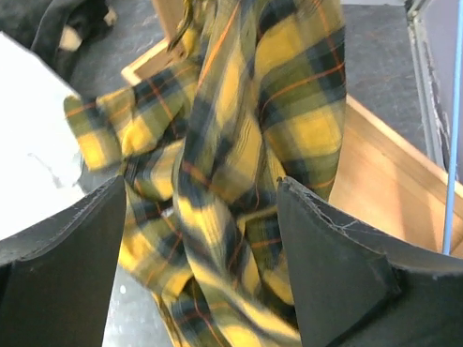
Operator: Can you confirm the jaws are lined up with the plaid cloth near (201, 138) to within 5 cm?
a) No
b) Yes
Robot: b
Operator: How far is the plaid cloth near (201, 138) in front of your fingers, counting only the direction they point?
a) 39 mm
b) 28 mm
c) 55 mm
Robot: c
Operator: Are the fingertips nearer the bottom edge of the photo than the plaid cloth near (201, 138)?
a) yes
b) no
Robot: a
